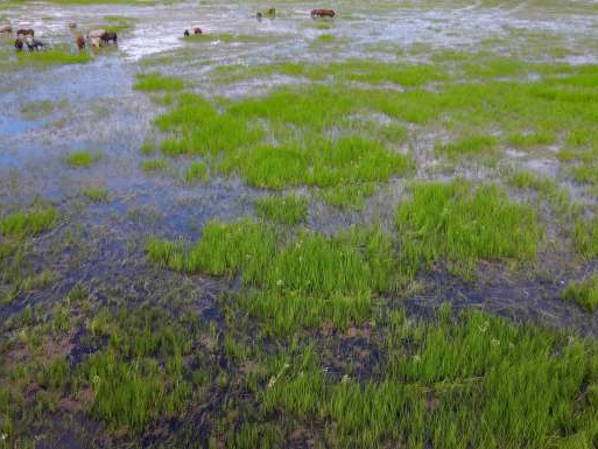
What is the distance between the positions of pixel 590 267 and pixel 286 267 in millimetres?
3959

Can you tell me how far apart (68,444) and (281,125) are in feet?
29.4

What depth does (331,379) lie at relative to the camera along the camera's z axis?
3.82 meters

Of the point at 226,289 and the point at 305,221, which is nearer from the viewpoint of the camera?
the point at 226,289

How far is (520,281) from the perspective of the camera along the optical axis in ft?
16.8

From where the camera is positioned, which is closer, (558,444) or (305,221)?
(558,444)

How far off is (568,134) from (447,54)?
12.6 metres

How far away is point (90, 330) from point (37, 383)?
28.8 inches

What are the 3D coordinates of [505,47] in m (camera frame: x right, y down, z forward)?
(11.35, -9.74, 22.72)

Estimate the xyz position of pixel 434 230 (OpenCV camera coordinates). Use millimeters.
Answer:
(2015, 87, 6220)

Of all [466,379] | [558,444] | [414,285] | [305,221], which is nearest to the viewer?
[558,444]

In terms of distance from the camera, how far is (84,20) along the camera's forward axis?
33.7 meters

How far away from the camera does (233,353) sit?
4198 mm

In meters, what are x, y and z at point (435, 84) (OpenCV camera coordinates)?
(5.12, -5.23, 15.66)

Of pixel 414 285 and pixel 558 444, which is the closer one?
pixel 558 444

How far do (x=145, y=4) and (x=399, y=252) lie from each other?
5108 cm

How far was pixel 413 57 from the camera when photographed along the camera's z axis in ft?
68.0

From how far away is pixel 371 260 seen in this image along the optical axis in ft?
18.2

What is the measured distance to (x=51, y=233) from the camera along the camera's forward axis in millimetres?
6464

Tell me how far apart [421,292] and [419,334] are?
0.85 meters

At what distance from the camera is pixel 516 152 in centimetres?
942

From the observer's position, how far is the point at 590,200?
23.4 ft

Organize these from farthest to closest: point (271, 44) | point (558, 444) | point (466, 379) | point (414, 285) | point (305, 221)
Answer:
point (271, 44) → point (305, 221) → point (414, 285) → point (466, 379) → point (558, 444)
